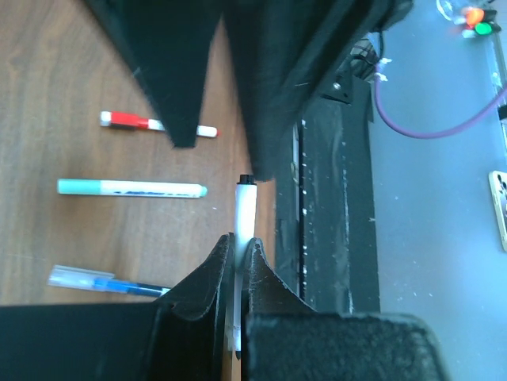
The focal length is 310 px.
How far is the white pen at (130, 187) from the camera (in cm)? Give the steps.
Actual span ≈ 12.4 cm
Edge pixels: (57, 186), (207, 190)
Apparent span = √((207 − 57)² + (190 − 186)²) = 150 px
Distance = focal length × actual span ÷ apparent span = 310 × 12.4 ÷ 150 = 25.6 cm
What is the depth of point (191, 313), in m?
0.07
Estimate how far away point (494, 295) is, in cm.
49.6
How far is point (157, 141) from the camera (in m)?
0.30
